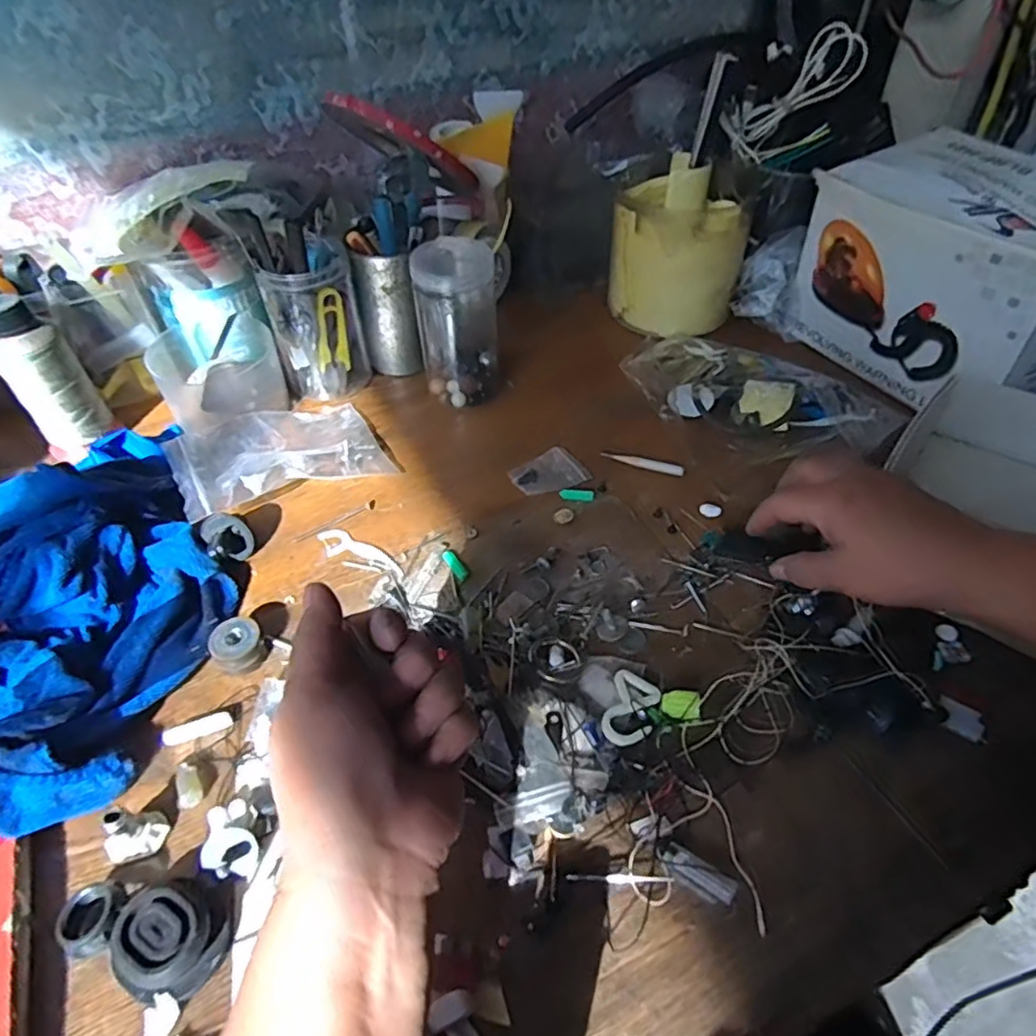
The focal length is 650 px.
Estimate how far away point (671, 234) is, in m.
0.56
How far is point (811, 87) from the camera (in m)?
0.53
